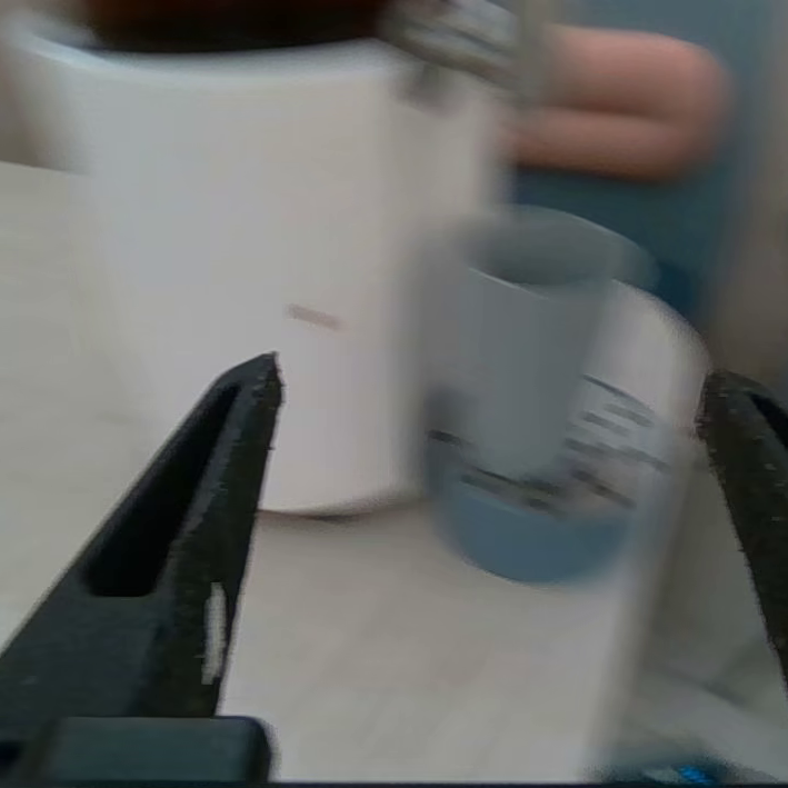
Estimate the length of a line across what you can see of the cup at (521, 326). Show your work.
Real size ≈ 12.1 cm
Opposite edges: (468, 451), (570, 216)
Size in pixels = √((570 − 468)² + (451 − 216)²) = 256 px
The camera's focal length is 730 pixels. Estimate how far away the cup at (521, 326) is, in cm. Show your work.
Depth = focal length × real size / size in pixels = 730 × 12.1 / 256 = 34.5 cm
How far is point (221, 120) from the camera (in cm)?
26.0
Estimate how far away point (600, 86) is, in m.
1.126
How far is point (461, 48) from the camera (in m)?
0.276
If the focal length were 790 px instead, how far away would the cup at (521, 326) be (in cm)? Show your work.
Depth = focal length × real size / size in pixels = 790 × 12.1 / 256 = 37.3 cm
